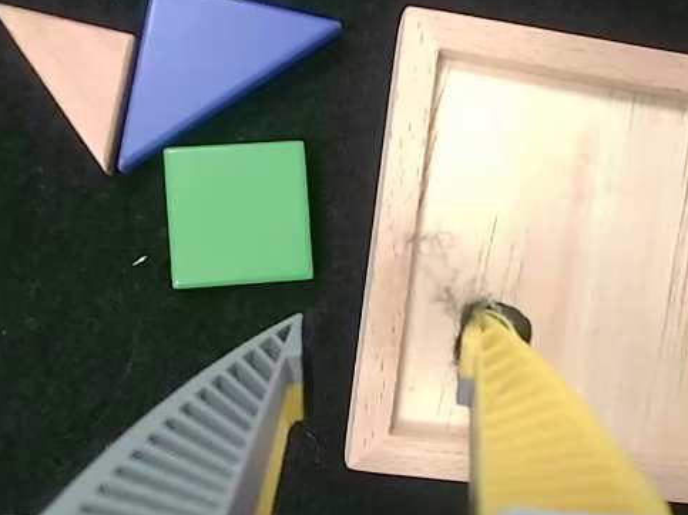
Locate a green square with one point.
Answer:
[240, 215]

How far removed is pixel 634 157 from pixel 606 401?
0.216 feet

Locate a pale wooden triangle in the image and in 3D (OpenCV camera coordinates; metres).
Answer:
(77, 61), at (-0.066, -0.049, 0.160)

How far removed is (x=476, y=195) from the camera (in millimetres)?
171

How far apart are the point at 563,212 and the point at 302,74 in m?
0.078

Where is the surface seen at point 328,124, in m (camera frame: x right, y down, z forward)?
(-0.004, -0.035, 0.170)

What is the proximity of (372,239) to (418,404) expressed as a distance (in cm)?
4.5

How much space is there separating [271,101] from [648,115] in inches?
3.97

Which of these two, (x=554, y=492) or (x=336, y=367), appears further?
(x=336, y=367)

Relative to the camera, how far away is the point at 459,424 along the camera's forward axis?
0.173m

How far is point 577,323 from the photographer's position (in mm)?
173

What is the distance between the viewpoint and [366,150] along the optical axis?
0.171 metres

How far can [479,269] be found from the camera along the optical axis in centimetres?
17.2

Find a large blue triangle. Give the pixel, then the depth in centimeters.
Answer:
(197,61), 15.9 centimeters

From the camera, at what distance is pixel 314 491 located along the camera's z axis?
0.172 m

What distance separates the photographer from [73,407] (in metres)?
0.167

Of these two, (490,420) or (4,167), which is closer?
(490,420)

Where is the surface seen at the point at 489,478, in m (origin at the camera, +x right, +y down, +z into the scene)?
(0.022, 0.033, 0.098)

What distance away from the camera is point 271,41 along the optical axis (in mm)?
161
